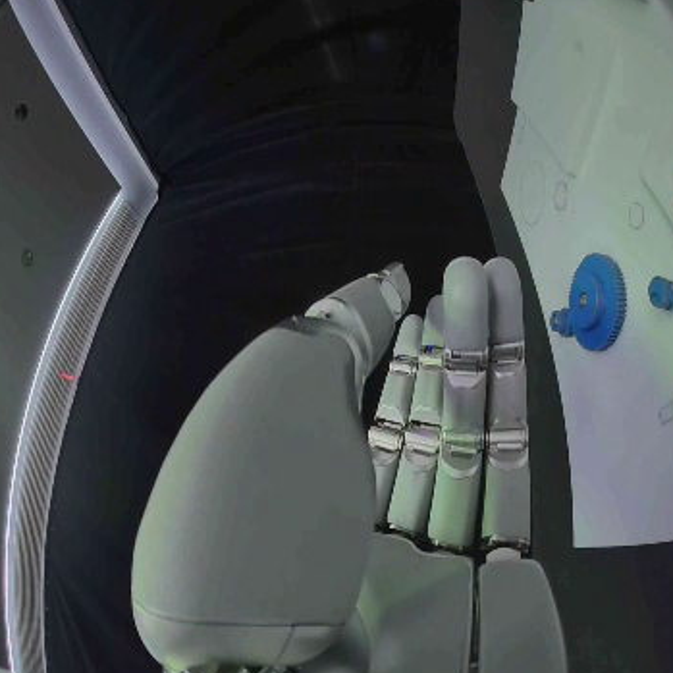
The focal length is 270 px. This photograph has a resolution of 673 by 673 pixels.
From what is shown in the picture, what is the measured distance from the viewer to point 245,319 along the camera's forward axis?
0.813m

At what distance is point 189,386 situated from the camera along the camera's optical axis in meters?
0.763

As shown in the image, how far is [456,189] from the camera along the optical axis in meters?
0.827

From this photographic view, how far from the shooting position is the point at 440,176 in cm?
86.4

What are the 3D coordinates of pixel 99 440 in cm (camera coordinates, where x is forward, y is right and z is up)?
(76.9, -96.5, -30.5)

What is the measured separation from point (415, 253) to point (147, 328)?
104.2cm

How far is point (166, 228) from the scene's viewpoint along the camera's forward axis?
1206mm

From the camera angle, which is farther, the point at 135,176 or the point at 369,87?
the point at 135,176

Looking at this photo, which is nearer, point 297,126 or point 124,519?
point 124,519

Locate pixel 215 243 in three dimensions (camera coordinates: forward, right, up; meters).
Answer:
(1.018, -0.502, 0.319)

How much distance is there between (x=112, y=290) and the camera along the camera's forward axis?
3.739ft

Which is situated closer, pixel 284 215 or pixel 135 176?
pixel 284 215

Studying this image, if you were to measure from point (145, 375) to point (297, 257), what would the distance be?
66.9cm

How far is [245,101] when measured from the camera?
1.148 metres

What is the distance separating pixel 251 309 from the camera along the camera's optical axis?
32.40 inches

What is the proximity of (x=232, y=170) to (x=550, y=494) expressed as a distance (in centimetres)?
149.1

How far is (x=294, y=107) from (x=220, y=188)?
0.478 m
